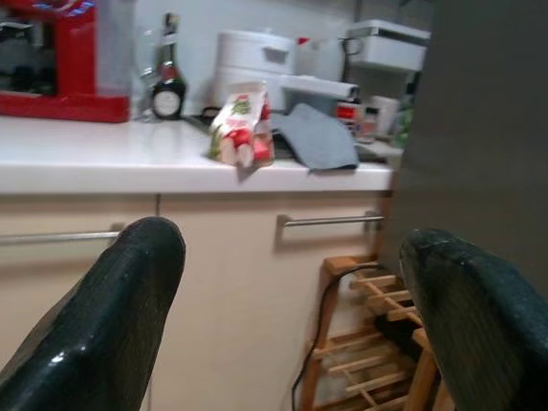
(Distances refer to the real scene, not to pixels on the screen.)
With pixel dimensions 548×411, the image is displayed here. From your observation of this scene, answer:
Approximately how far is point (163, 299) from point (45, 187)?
1.340 ft

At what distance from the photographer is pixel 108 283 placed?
6.5 cm

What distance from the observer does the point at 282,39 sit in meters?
0.849

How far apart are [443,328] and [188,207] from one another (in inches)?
18.63

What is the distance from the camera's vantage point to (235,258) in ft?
1.972

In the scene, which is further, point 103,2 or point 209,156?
point 103,2

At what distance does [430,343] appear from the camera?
0.092 metres

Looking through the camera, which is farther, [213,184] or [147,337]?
[213,184]

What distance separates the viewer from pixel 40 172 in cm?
41.6

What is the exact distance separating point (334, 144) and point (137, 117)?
473mm

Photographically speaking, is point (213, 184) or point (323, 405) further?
point (323, 405)

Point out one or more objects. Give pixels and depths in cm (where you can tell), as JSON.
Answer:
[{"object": "small snack packet", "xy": [240, 127], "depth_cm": 53.3}, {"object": "dark bottle", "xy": [168, 75], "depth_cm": 88.8}, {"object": "red appliance", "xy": [61, 46]}, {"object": "white counter", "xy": [69, 164]}]

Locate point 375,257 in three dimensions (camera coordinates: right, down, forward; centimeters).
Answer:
(19.1, 9.9, 74.9)

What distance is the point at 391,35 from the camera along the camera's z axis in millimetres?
1123

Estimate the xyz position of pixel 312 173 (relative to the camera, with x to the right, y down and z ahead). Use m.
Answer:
(0.058, -0.049, 0.603)

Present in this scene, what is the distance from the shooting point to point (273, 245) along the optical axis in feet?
2.067

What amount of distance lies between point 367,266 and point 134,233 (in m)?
0.655

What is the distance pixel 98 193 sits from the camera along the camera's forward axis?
0.461 meters
